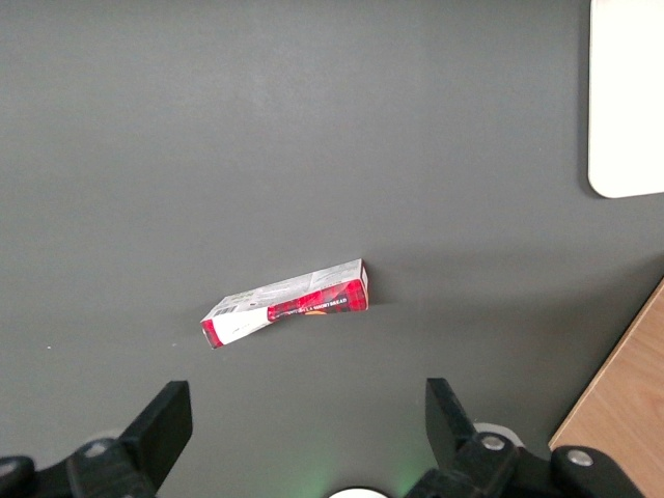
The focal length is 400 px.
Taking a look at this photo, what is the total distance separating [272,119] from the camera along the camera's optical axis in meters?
0.538

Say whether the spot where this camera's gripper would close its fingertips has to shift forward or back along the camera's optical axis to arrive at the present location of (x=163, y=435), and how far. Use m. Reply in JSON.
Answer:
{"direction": "back", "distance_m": 0.038}

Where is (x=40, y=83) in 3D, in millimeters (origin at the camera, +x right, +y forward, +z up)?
(-402, 547, 234)

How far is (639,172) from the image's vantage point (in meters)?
0.521

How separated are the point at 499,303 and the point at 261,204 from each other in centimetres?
36.9

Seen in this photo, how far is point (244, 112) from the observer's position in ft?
1.767

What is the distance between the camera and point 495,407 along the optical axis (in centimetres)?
62.4

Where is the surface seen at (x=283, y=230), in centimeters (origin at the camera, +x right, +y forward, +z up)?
(-7.3, 57.6, 3.4)

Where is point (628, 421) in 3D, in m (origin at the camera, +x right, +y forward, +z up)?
(0.376, 0.513, -0.214)

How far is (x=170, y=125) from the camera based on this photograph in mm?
549

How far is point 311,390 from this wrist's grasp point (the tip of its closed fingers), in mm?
503

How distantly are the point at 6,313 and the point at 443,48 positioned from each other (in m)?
0.765

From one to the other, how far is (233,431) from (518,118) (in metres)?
0.639

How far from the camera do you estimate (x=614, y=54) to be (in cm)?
49.0

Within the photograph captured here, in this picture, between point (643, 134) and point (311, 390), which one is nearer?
point (643, 134)

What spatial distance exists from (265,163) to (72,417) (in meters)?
0.554

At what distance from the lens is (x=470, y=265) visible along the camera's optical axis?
57.0 centimetres

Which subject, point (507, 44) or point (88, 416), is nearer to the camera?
point (507, 44)

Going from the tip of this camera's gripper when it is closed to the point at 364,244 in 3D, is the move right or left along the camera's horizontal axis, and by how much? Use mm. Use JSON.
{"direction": "right", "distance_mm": 54}

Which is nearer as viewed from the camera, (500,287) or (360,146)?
(360,146)

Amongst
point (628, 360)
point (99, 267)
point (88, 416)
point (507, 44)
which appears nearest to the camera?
point (507, 44)

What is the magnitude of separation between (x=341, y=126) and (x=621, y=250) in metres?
0.420

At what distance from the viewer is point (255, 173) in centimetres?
55.8

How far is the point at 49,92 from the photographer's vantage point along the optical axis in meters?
0.549

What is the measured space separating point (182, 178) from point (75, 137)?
16.1 centimetres

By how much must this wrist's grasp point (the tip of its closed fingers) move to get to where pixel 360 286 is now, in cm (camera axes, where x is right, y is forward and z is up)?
(4.3, 32.0, 1.4)

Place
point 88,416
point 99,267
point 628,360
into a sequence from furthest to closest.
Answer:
point 88,416, point 99,267, point 628,360
